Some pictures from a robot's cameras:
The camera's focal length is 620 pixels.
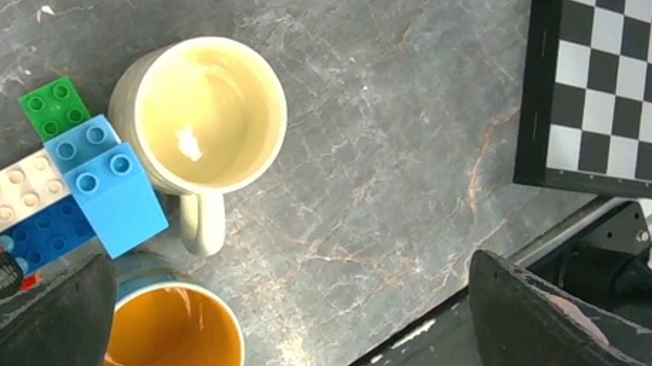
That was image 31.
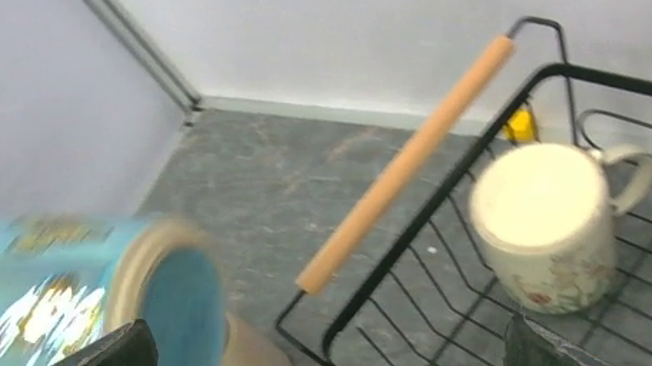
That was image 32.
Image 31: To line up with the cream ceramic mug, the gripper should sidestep left.
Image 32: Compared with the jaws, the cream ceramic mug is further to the right in the image.
